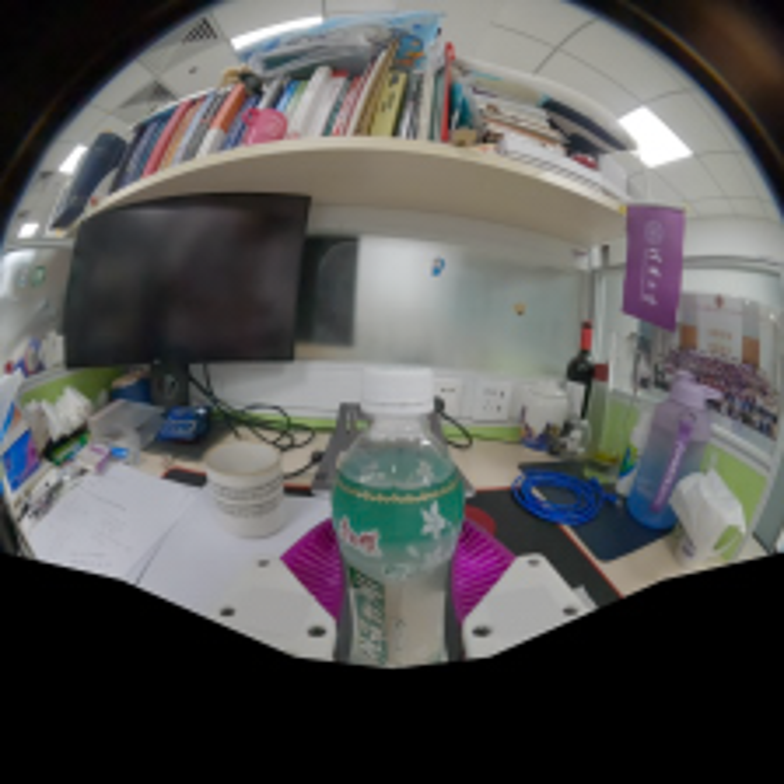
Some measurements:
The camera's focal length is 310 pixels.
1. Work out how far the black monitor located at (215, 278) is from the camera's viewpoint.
Roughly 45.1 cm.
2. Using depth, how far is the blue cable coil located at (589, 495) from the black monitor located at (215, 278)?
Roughly 73.3 cm.
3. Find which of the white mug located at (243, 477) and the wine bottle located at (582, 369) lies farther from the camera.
The wine bottle.
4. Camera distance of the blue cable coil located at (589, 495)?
Roughly 39.4 cm.
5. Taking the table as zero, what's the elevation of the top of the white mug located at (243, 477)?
Roughly 8.8 cm.
